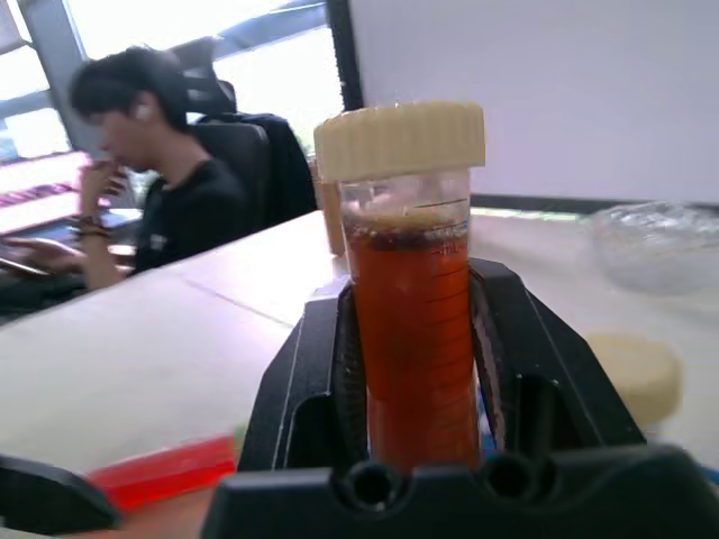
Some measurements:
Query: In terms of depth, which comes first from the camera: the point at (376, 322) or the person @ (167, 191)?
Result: The point at (376, 322) is closer to the camera.
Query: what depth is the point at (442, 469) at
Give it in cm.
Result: Somewhere near 5.7 centimeters.
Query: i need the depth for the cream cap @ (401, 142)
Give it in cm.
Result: Somewhere near 7.2 centimeters.
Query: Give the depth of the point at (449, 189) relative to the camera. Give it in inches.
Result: The depth is 3.1 inches.
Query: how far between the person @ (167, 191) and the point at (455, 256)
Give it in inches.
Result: Looks like 41.7 inches.
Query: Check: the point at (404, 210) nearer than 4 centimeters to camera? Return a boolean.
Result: False
